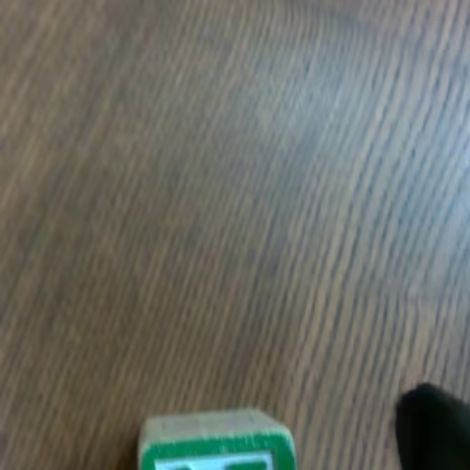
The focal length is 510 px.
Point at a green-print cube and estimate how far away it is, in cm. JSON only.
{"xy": [218, 456], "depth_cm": 9.5}
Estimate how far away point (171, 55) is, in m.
0.146
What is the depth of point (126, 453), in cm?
12.1
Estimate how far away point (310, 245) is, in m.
0.137
